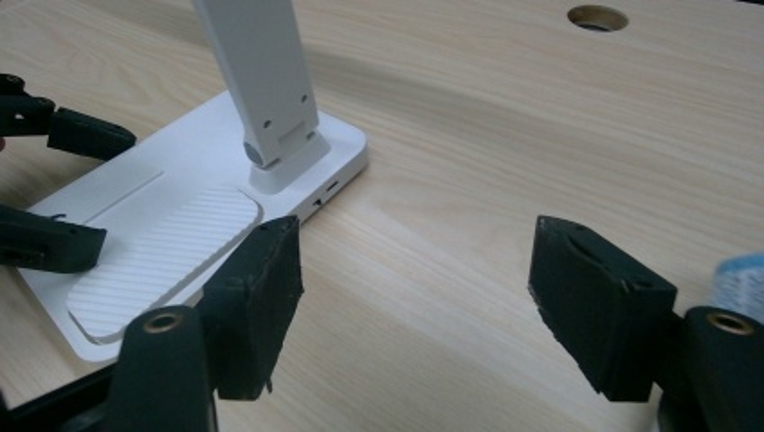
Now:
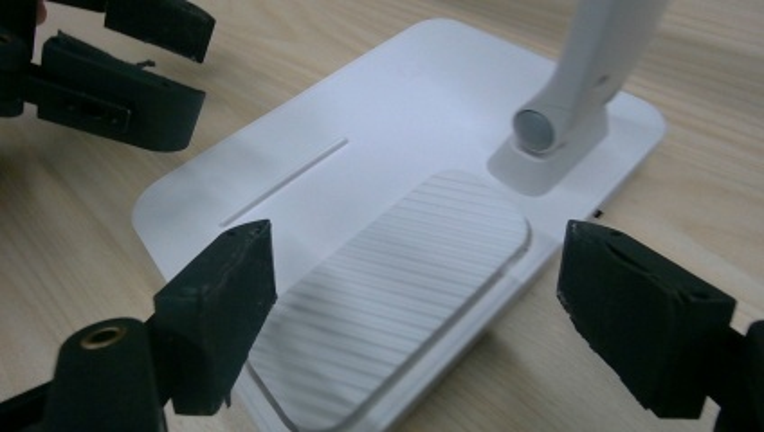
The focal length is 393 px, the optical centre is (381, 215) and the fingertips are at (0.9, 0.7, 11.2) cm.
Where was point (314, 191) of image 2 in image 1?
[135, 205]
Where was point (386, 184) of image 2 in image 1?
[181, 196]
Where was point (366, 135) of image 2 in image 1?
[176, 168]
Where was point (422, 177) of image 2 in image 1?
[203, 190]
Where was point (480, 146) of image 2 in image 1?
[248, 167]
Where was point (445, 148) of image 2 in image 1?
[225, 171]
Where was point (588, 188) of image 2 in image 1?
[305, 186]
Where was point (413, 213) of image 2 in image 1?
[189, 211]
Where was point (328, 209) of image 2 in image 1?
[142, 215]
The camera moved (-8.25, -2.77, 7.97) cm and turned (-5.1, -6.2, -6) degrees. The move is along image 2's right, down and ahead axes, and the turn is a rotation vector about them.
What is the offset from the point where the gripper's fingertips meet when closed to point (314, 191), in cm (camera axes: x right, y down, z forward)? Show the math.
In image 1: (135, 205)
Lens distortion: small
Corrected for the turn = (135, 205) rotated by (5.1, 6.2, 6) degrees = (193, 149)
Disparity in x = 193 - 314 = -121 px
Pixels from centre = 193 - 381 = -188 px
Depth = (focal length * move right - pixels from centre * move ahead) / disparity = (393 * (-8.25) - (-188) * 7.97) / (-121) = (-3242.25 - (-1498.36)) / (-121) = -1743.89 / (-121) = 14.4 cm
Right of the camera = (x - centre x) * depth / focal length = (314 - 381) * 14.4 / 393 = -2.5 cm
Down from the camera = (y - centre y) * depth / focal length = (191 - 215) * 14.4 / 393 = -0.9 cm
From the fingertips = (right, down, depth) - fingertips = (-2.5, -0.9, 14.4) - (0.9, 0.7, 11.2) = (-3.4, -1.6, 3.2) cm
Between the fingers? no
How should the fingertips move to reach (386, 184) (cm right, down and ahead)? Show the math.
In image 1: (181, 196)
Lens distortion: small
Corrected for the turn = (181, 196) rotated by (5.1, 6.2, 6) degrees = (235, 144)
Disparity in x = 235 - 386 = -151 px
Pixels from centre = 235 - 381 = -146 px
Depth = (focal length * move right - pixels from centre * move ahead) / disparity = (393 * (-8.25) - (-146) * 7.97) / (-151) = (-3242.25 - (-1163.62)) / (-151) = -2078.63 / (-151) = 13.8 cm
Right of the camera = (x - centre x) * depth / focal length = (386 - 381) * 13.8 / 393 = 0.2 cm
Down from the camera = (y - centre y) * depth / focal length = (184 - 215) * 13.8 / 393 = -1.1 cm
From the fingertips = (right, down, depth) - fingertips = (0.2, -1.1, 13.8) - (0.9, 0.7, 11.2) = (-0.7, -1.8, 2.6) cm
Between the fingers? no
